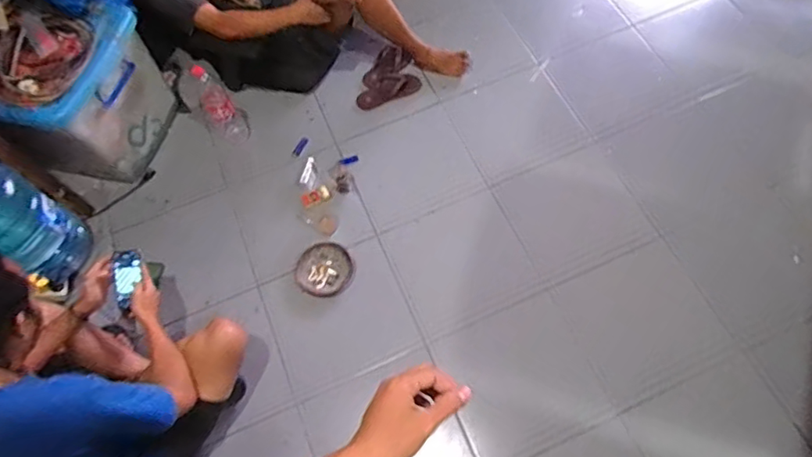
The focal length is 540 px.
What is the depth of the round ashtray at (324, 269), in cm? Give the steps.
Edge pixels: (294, 269), (355, 269)
Actual size ≈ 19.4 cm
Apparent size = 355 - 294 = 61 px
Distance from the camera = focal length · actual size / apparent size = 540 · 19.4 / 61 = 171.7 cm
